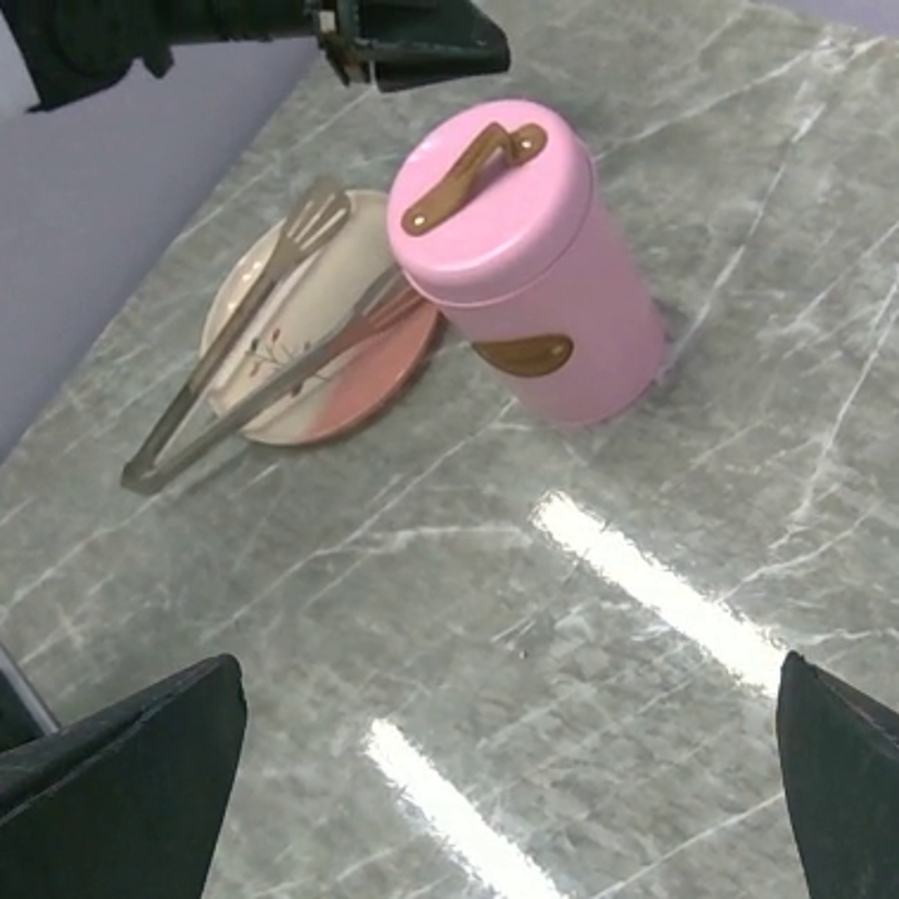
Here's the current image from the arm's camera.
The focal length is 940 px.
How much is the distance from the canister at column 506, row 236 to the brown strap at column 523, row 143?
5.0 cm
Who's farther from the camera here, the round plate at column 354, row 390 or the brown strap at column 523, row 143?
the round plate
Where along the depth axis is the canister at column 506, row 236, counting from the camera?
43.8 cm
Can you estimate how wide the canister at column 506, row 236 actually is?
9.5 cm
